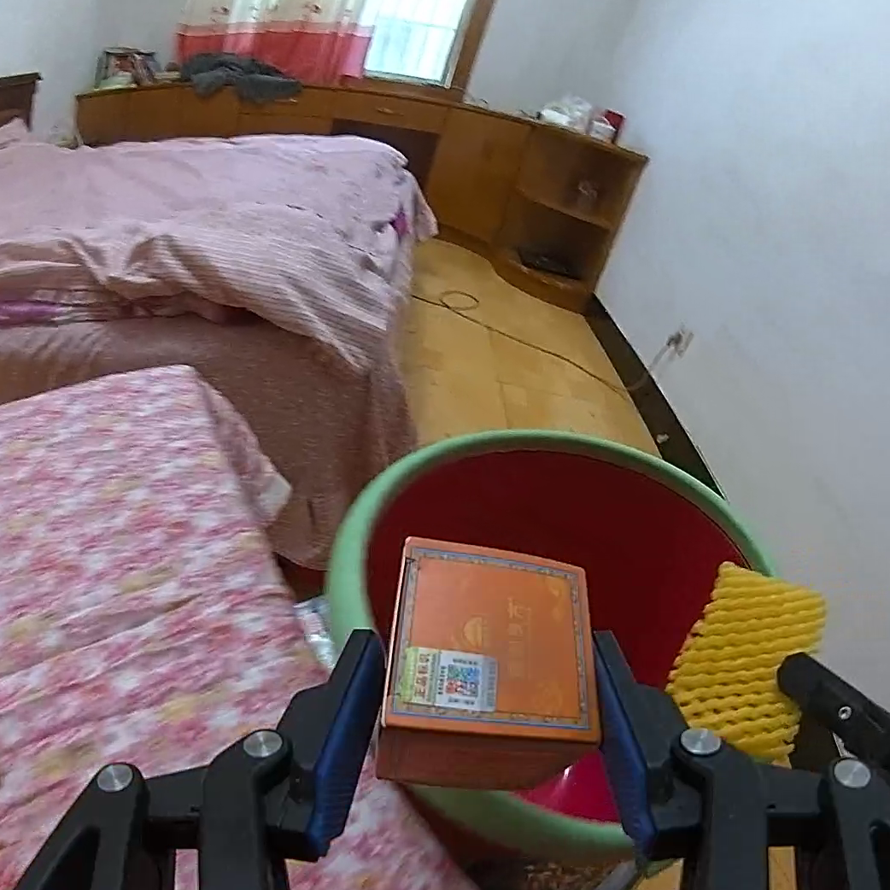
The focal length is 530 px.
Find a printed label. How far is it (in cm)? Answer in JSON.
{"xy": [441, 677], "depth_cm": 9.3}
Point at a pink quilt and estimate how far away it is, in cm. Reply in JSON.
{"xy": [79, 550], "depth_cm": 19.5}
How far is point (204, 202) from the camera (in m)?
0.762
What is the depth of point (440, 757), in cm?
9.7
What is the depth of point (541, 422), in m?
1.485
